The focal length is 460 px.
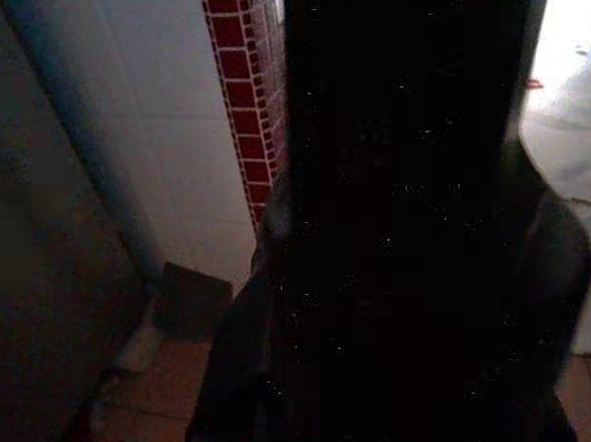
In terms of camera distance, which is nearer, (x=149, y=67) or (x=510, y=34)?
(x=510, y=34)

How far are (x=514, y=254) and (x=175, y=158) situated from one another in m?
0.793

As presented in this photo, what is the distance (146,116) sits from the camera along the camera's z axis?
0.773m

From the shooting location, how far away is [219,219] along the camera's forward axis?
87.1 centimetres

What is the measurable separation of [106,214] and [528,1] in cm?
87.2

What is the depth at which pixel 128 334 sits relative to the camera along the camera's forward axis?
92.8 cm

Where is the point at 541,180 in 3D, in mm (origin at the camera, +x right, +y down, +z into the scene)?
(37, -6, 67)

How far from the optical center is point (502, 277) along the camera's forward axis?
65 mm

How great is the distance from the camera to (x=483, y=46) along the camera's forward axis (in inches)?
2.31

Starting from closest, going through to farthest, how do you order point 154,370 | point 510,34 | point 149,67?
point 510,34 → point 149,67 → point 154,370

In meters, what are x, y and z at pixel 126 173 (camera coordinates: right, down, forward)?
(-0.314, -0.089, 0.871)

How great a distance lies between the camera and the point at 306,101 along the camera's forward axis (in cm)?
6.8

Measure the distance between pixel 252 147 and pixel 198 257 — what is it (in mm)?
321

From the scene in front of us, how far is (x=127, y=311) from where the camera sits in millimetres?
920

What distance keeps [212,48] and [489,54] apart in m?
0.655

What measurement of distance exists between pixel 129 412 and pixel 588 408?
79.4cm

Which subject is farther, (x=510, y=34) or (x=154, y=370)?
(x=154, y=370)

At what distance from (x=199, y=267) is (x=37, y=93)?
445mm

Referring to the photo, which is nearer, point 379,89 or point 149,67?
point 379,89

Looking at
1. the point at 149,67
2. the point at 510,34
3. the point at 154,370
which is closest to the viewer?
the point at 510,34

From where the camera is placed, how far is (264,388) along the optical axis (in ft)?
0.236

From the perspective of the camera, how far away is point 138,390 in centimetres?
89.1

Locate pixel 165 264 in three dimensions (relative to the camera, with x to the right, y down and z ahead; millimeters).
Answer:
(-277, 93, 1008)
